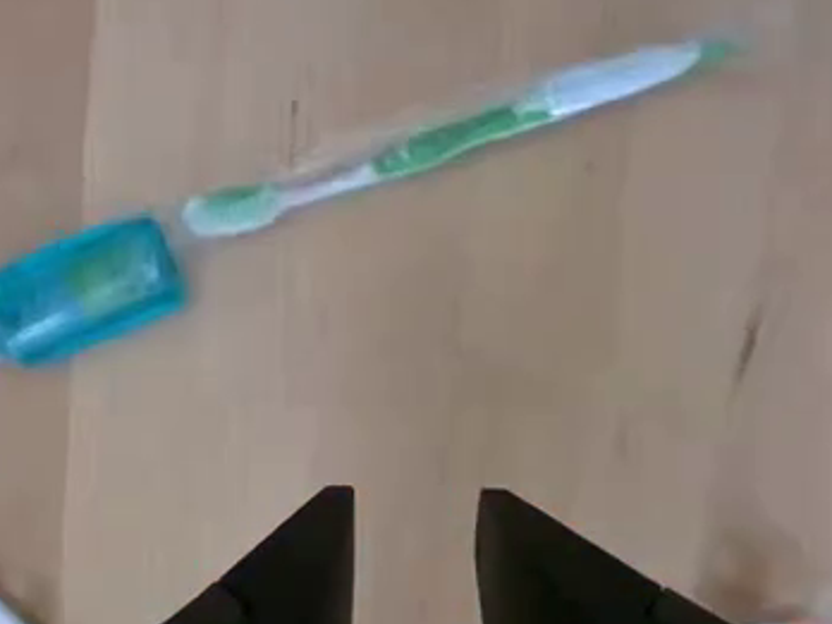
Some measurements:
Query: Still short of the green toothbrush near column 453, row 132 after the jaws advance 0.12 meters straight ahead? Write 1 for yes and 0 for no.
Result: 1
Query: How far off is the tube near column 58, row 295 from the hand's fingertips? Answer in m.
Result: 0.193 meters
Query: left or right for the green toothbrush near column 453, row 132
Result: right
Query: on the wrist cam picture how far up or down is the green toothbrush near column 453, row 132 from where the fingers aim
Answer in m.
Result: up: 0.047 meters
